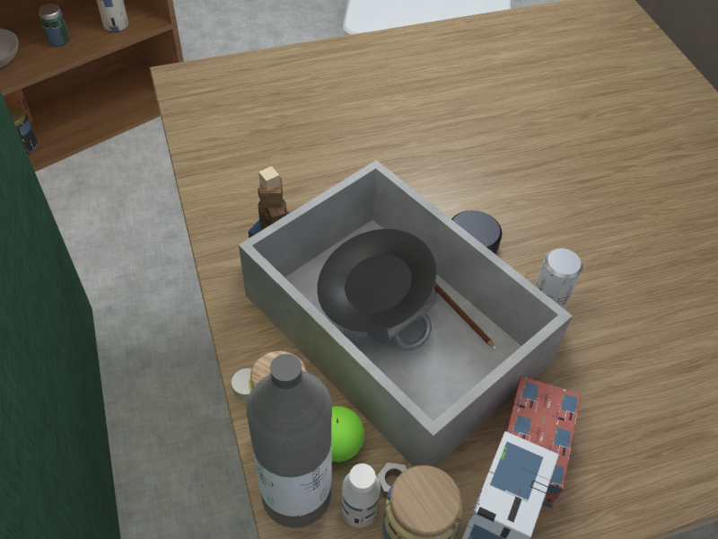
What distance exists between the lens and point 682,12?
1545mm

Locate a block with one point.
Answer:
(271, 197)

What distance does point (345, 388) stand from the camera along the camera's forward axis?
3.433ft

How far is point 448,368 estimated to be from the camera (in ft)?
3.598

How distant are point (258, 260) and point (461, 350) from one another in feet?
1.044

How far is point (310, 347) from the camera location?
1069 mm

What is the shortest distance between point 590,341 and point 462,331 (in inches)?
7.38

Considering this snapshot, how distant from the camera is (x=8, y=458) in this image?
0.963 metres

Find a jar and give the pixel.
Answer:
[422,505]

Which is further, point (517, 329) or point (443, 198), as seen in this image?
point (443, 198)

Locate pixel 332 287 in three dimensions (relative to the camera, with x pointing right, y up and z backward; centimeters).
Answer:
(-3.7, -2.4, -108.0)

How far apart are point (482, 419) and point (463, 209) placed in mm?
396

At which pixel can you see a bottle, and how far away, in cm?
(292,442), 76.9 cm

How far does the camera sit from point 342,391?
1.063 metres

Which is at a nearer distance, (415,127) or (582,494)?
(582,494)

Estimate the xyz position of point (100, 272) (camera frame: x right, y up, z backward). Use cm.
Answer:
(-69.5, -0.8, -207.9)

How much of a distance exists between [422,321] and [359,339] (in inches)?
3.89

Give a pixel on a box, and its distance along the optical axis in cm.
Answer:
[512,490], 81.8 cm

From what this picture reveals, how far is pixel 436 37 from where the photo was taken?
1.578 meters

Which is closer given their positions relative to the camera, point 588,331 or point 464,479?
point 464,479

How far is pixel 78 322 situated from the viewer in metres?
1.739
